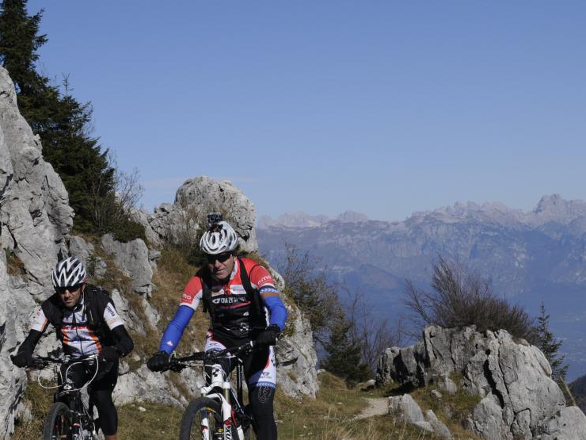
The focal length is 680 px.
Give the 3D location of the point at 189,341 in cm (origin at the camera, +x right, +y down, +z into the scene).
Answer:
(-396, 465, 2580)

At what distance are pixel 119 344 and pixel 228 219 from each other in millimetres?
34291

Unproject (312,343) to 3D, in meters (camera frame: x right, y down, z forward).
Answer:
(1.11, 7.25, 40.12)

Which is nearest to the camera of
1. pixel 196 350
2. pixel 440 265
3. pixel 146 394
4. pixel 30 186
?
pixel 30 186

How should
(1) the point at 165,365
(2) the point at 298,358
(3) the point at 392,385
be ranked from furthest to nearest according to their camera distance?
(3) the point at 392,385 > (2) the point at 298,358 > (1) the point at 165,365

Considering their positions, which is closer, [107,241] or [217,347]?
[217,347]

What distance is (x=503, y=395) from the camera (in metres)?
32.5

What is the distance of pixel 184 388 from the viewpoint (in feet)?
74.6

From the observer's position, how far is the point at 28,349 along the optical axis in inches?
277

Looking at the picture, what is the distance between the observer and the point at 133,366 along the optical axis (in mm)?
21096

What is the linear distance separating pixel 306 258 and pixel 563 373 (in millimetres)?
21263

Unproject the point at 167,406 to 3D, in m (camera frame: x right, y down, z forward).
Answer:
(-3.87, 5.76, 20.66)

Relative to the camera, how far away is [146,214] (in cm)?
3852

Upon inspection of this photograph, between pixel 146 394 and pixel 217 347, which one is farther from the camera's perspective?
pixel 146 394

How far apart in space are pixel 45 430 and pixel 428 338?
32231 mm

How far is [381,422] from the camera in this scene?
24081 mm

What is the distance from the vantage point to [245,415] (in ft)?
22.0

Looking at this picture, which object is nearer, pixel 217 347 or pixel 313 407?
pixel 217 347

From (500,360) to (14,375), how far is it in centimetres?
2590

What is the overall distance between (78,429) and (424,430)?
56.3 feet

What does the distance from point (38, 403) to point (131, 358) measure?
6.33m

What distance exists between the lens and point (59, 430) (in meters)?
6.96

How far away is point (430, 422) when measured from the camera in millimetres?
26113
